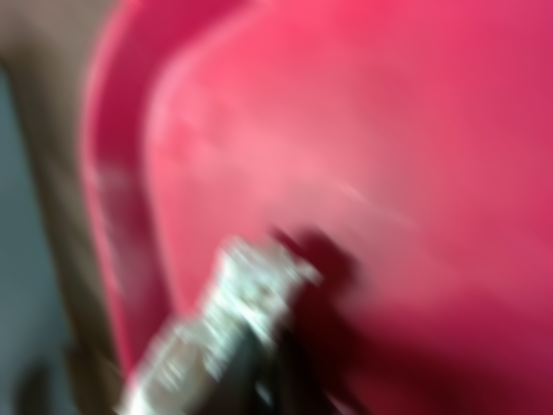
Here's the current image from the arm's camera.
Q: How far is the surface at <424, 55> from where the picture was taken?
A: approximately 2.7 in
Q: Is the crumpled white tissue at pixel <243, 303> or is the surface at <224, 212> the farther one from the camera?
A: the surface at <224, 212>
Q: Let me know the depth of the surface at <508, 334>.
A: approximately 2.7 in
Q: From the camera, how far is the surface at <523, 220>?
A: approximately 2.5 in
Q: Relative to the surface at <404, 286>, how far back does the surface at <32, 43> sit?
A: approximately 3.4 in
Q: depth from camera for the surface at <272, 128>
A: approximately 3.6 in
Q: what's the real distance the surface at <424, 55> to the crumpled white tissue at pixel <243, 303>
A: approximately 2.4 in
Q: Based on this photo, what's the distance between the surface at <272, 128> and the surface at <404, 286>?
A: approximately 1.9 in
